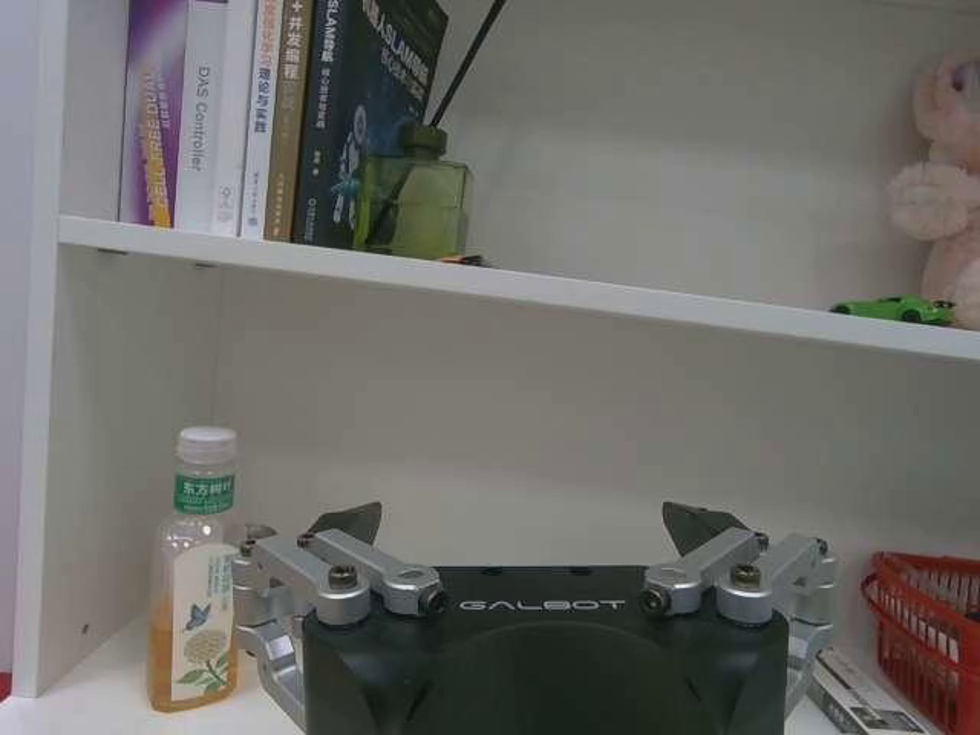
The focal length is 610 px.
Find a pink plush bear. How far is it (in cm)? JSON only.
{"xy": [934, 195], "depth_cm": 51.1}
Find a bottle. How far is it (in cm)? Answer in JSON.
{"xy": [414, 199], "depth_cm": 50.3}
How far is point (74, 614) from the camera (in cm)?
46.6
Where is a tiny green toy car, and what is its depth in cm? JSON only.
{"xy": [916, 310], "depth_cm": 43.9}
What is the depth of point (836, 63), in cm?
60.2
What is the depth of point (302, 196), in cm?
44.4
